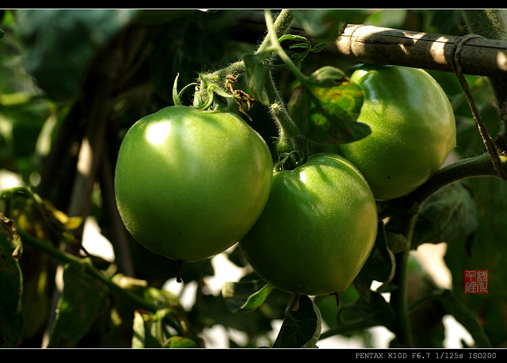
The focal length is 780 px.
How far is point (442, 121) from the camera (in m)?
0.431
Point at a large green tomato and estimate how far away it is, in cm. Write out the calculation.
Pixel: (192, 181)
Opposite edges: (121, 216), (265, 144)
Apparent size = sqrt((265 - 121)^2 + (216 - 144)^2) = 161 px
Actual size: about 7.5 cm
Distance from the camera = focal length * actual size / apparent size = 780 * 7.5 / 161 = 36.3 cm
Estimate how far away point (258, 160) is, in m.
0.372
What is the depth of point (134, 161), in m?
0.367
